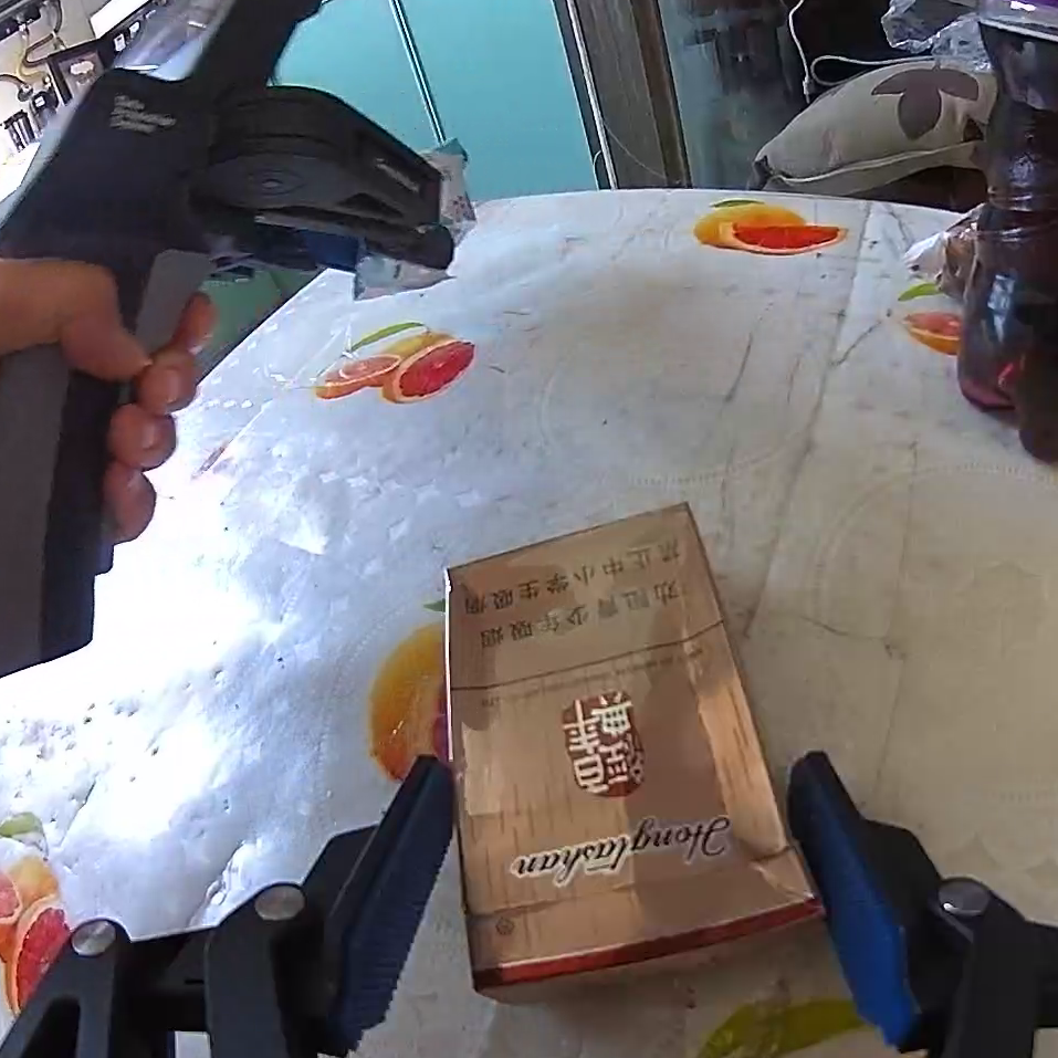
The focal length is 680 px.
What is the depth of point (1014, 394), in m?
0.157
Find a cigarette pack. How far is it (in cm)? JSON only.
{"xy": [617, 752], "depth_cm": 11.1}
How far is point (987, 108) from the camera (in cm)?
38.7
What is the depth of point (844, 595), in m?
0.148
